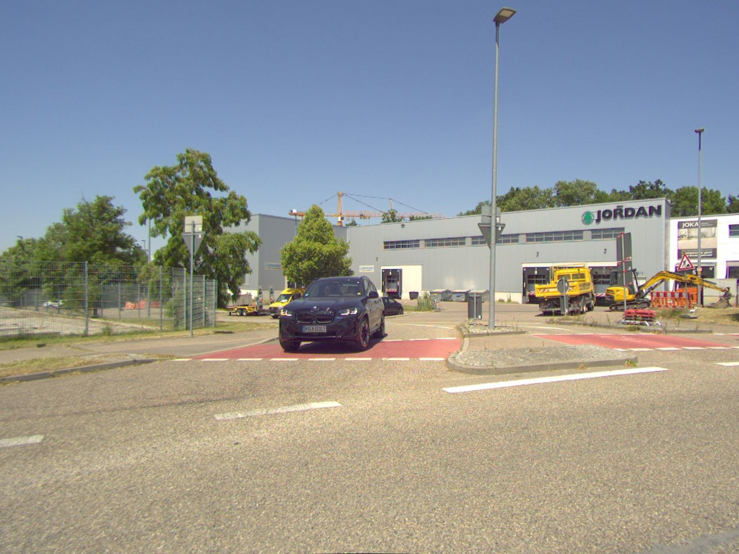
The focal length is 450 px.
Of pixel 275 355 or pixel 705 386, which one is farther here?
pixel 275 355

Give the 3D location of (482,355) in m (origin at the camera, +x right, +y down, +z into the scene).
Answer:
(1.89, 1.26, 7.56)

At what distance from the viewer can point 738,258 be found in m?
48.2

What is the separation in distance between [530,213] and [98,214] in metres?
46.4

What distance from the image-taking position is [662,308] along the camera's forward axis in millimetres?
22134

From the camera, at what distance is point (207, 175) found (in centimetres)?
2514

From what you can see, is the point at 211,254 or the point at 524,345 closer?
the point at 524,345

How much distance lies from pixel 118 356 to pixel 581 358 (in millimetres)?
7975

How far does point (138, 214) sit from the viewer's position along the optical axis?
2460 cm

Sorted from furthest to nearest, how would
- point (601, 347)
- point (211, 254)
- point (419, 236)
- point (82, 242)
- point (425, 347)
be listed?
1. point (419, 236)
2. point (82, 242)
3. point (211, 254)
4. point (425, 347)
5. point (601, 347)

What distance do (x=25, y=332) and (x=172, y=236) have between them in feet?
38.5

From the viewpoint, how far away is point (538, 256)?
184ft

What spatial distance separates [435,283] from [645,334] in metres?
53.5

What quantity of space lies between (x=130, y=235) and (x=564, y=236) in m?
46.0

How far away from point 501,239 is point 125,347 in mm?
54883

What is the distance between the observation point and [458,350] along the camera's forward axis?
813cm

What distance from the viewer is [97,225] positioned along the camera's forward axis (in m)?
32.1

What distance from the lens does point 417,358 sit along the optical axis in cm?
823

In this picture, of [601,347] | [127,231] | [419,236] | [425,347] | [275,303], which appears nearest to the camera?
[601,347]

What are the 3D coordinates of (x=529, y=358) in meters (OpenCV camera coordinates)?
(2.61, 1.28, 7.46)

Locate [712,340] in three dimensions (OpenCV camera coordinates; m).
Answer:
(8.02, 1.43, 10.65)

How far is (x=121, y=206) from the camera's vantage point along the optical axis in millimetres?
33482

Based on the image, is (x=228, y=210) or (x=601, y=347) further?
(x=228, y=210)
